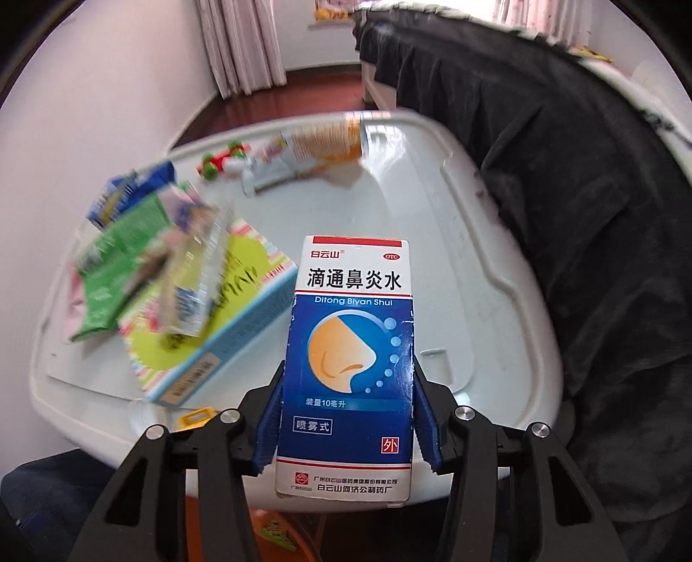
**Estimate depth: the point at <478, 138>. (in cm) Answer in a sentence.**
The point at <478, 138> appears at a camera distance of 24.8 centimeters.

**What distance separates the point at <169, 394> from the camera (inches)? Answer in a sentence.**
The distance from the camera to the point at <169, 394> is 5.6 inches.

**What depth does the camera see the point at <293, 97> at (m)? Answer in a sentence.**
The distance from the camera to the point at <293, 97> is 1.227 meters.

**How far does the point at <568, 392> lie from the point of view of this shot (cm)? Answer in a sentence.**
The z-distance from the camera to the point at <568, 392> is 15.2 centimeters.

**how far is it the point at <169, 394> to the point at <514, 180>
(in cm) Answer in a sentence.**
The vector from the point at <169, 394> to the point at <514, 180> has a length of 34.3 centimeters.

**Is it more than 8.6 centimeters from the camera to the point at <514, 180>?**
Yes

